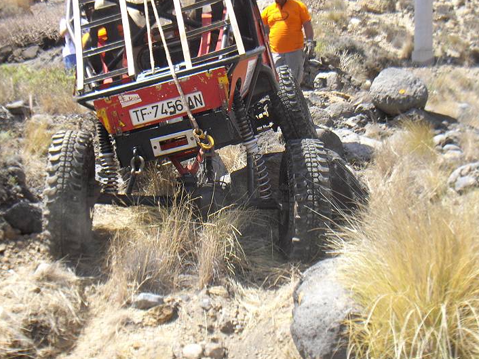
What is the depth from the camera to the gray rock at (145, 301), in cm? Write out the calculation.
Edge pixels: (131, 301), (163, 301)
Actual size across the view ≈ 22.8 cm
Size in the image = 163 - 131 = 32 px
Focal length ≈ 580 px
Distance = focal length × actual size / size in the image = 580 × 22.8 / 32 = 413.2 cm
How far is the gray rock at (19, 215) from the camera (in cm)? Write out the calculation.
Edge pixels: (2, 217), (41, 217)
Actual size across the view ≈ 33.9 cm
Size in the image = 41 - 2 = 39 px
Distance = focal length × actual size / size in the image = 580 × 33.9 / 39 = 504.2 cm
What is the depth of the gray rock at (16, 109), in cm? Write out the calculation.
Edge pixels: (5, 108), (31, 108)
Actual size across the view ≈ 31.4 cm
Size in the image = 31 - 5 = 26 px
Distance = focal length × actual size / size in the image = 580 × 31.4 / 26 = 700.5 cm
